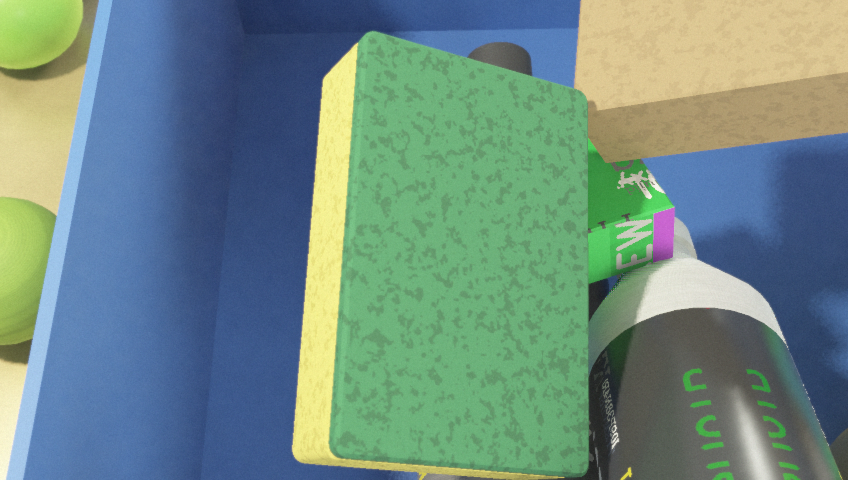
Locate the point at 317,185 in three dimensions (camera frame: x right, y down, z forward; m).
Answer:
(-0.030, -0.015, 0.277)

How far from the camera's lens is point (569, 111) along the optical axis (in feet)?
0.948

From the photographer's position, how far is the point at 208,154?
415 mm

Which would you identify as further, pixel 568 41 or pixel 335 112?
pixel 568 41

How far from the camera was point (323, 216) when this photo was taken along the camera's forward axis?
0.877 ft

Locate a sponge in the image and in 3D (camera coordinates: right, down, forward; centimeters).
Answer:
(446, 270), at (0.6, 0.8, 25.6)

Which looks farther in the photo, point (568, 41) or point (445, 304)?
point (568, 41)

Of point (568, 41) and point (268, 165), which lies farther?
point (568, 41)

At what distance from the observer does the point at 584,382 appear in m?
0.268

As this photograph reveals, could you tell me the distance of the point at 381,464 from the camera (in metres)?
0.248

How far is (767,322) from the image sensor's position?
295mm

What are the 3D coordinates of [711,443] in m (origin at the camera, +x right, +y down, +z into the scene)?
(0.073, 0.052, 0.247)

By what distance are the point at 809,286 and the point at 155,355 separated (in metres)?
0.278

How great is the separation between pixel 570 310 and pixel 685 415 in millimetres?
41

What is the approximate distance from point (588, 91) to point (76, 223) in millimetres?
155

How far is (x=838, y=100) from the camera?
0.276 metres

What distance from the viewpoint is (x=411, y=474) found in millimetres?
390

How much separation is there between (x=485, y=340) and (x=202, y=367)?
0.178 m
